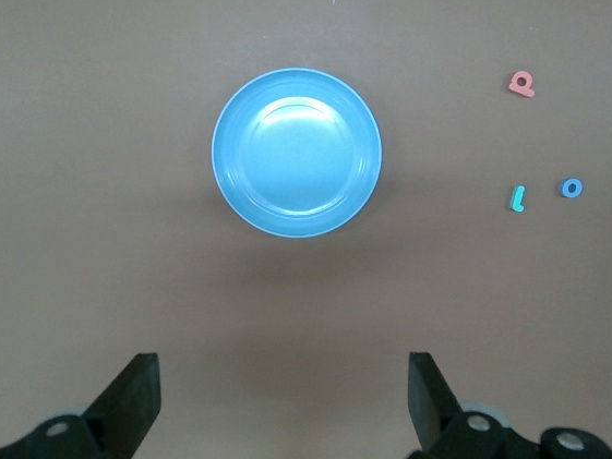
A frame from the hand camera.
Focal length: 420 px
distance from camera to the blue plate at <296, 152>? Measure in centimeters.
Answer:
The camera sees the blue plate at <296, 152> at a depth of 51.1 centimeters.
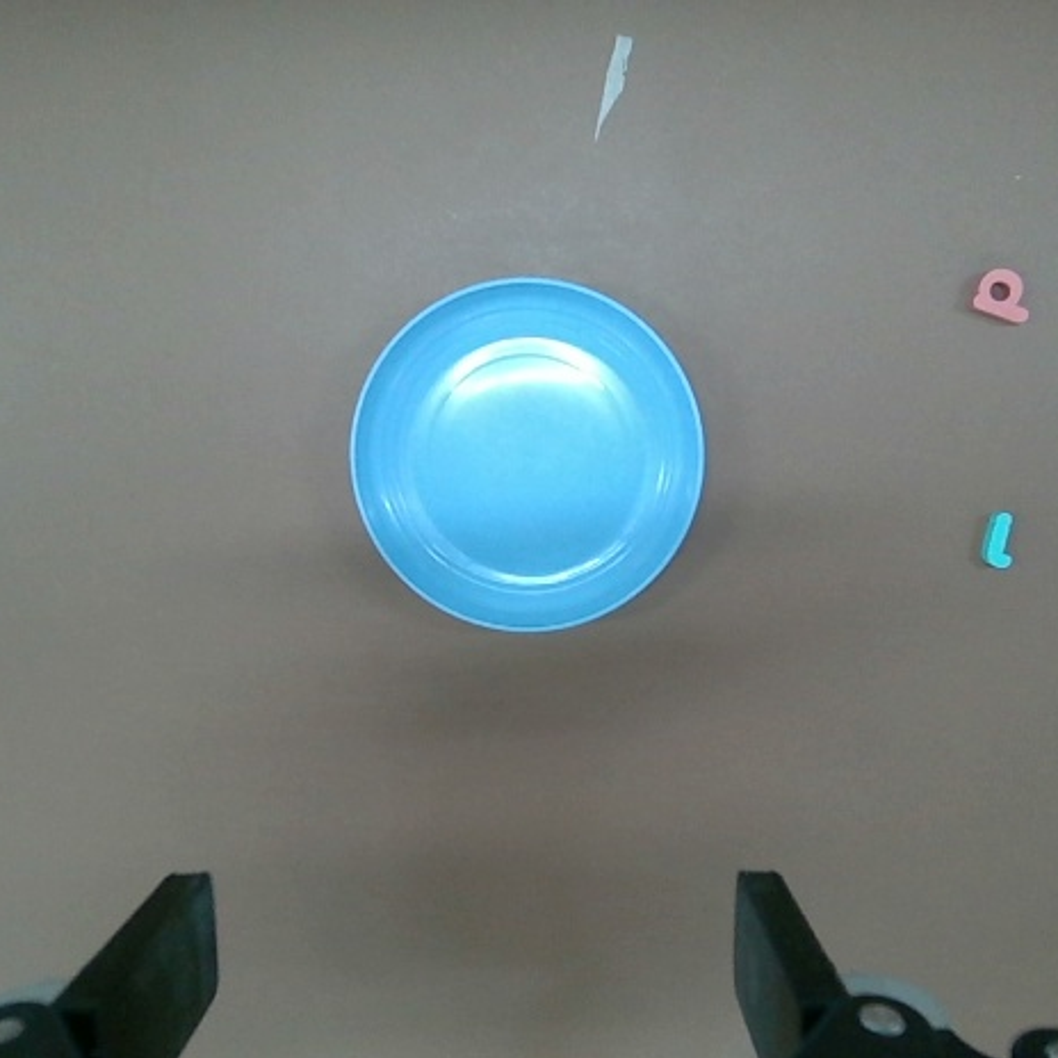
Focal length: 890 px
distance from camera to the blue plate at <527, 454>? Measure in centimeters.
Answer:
The camera sees the blue plate at <527, 454> at a depth of 51.2 centimeters.
